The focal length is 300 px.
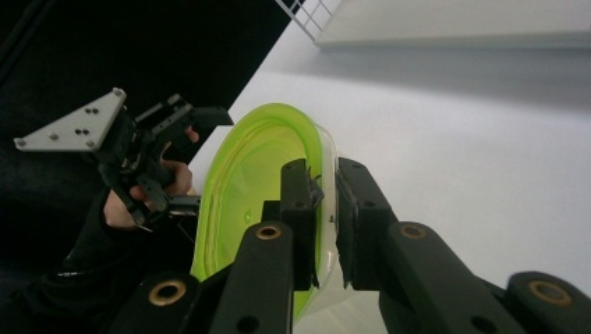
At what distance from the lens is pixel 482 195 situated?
0.583 feet

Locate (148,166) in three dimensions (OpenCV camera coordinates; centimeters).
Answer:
(-14.7, 0.0, 30.4)

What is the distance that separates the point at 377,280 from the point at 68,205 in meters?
1.273

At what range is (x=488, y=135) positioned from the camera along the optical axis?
0.192 meters

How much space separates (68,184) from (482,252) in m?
1.238

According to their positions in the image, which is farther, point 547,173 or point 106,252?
point 106,252

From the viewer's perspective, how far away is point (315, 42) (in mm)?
383

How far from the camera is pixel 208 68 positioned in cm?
116.2

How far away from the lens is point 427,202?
0.654 feet

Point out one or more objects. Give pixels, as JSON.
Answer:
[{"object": "bowl", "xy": [244, 167]}]

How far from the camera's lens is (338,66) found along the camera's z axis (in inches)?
13.66

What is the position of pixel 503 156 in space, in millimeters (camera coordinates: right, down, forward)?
(125, -6, 179)

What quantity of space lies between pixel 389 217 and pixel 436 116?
0.578ft

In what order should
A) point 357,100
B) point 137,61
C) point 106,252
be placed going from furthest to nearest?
1. point 137,61
2. point 106,252
3. point 357,100

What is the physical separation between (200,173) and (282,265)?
440 millimetres

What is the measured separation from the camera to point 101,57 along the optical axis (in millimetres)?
984

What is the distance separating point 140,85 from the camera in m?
1.069

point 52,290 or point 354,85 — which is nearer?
point 354,85
